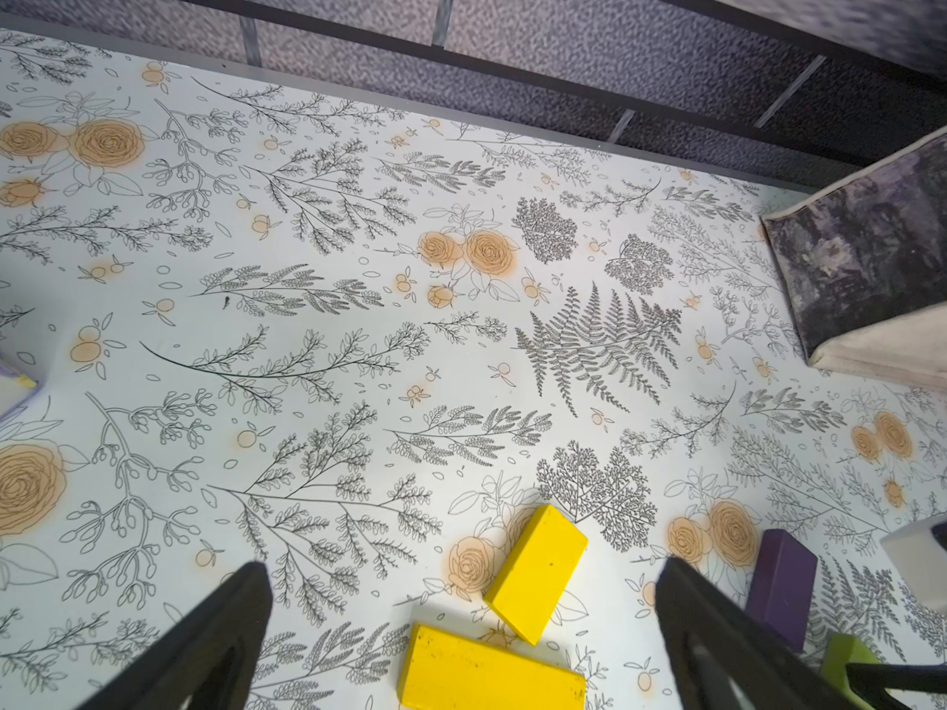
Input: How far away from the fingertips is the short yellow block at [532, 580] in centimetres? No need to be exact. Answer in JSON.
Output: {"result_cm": 14}
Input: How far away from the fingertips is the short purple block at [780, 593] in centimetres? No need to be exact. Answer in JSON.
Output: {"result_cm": 27}
